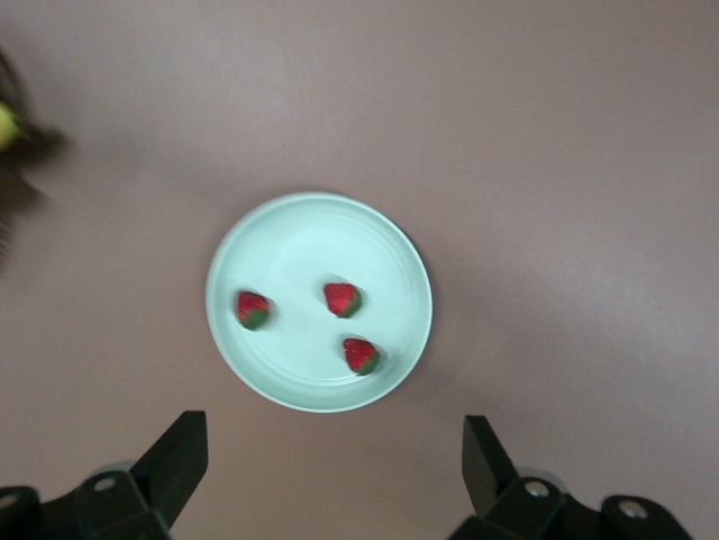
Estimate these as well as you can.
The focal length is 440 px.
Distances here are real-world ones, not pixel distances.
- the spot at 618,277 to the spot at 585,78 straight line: 6.9 inches
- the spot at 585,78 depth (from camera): 14.2 inches
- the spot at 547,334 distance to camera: 16.0 inches
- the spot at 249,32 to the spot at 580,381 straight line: 17.1 inches
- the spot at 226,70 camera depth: 14.7 inches
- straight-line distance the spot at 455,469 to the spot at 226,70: 17.1 inches
